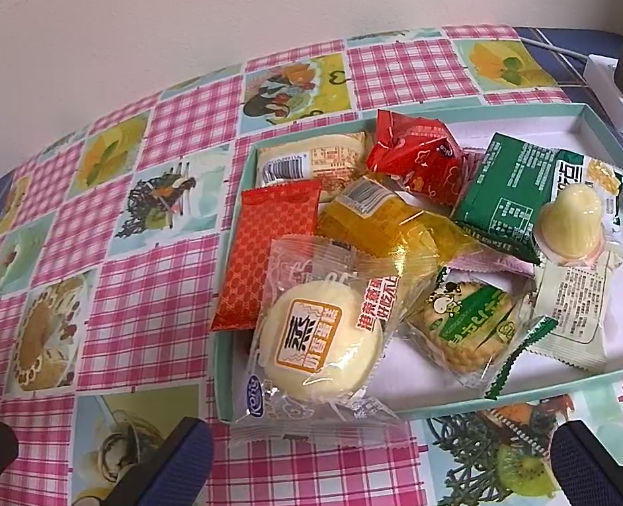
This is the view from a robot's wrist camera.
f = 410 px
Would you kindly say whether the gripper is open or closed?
It is open.
So how far away from us is the yellow packet near (385, 223) in this picture?
Its depth is about 20.8 centimeters.
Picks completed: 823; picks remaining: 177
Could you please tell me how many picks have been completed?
823 picks
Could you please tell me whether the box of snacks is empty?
No, the box holds several wrapped snacks.
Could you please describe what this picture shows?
A shallow, light-coloured box with a pale green rim holds assorted wrapped snacks on a table covered with a pink checked, food-patterned tablecloth, with dark gripper fingers at the lower edge.
Check whether the distance from the camera to the spot at (122, 137) exceeds 20 centimeters. Answer yes or no.
yes
From the cracker pack near (465, 323), how far is the yellow packet near (385, 223)?
approx 6.6 centimeters
